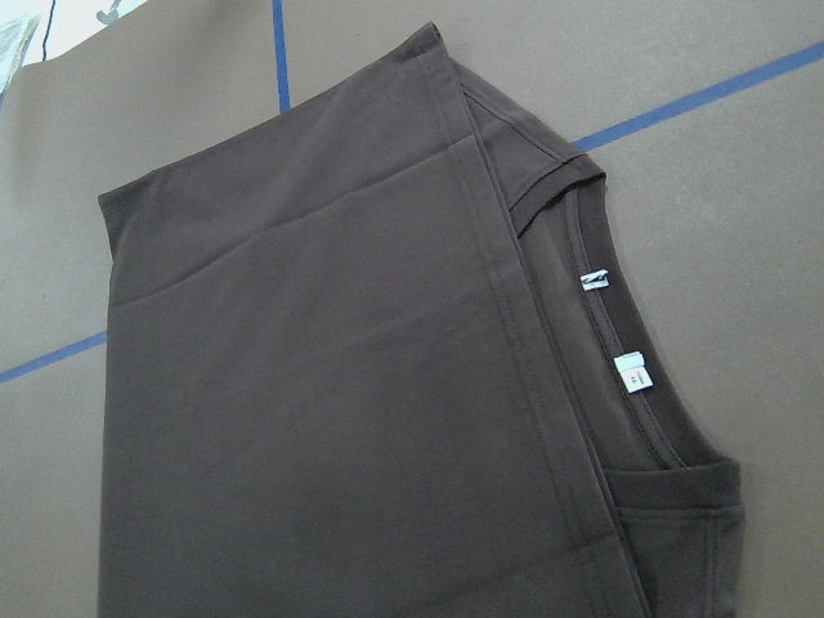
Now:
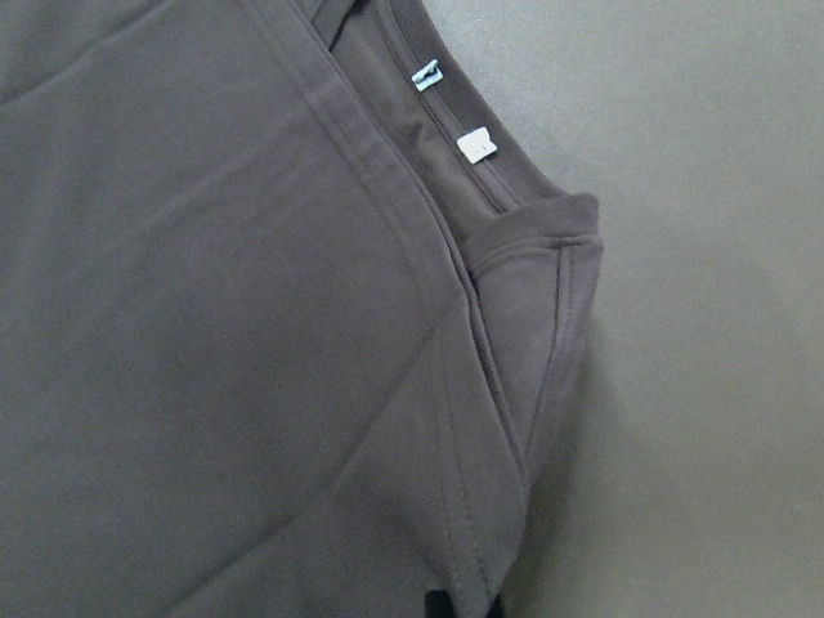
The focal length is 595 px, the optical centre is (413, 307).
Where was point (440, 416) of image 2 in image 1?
out of view
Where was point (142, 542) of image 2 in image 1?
out of view
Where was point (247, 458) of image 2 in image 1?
out of view
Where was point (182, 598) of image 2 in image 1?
out of view
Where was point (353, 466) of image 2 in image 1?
out of view
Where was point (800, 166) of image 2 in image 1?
out of view
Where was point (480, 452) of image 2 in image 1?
out of view
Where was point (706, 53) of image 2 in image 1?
out of view
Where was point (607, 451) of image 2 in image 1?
out of view
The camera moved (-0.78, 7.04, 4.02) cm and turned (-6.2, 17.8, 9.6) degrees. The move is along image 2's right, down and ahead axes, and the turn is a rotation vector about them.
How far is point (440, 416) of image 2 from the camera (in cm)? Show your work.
Match in image 1: out of view, so can't triangulate
Depth by eye ≈ 20.5 cm
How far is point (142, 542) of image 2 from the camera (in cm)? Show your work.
Match in image 1: out of view, so can't triangulate
Depth by eye ≈ 24.3 cm
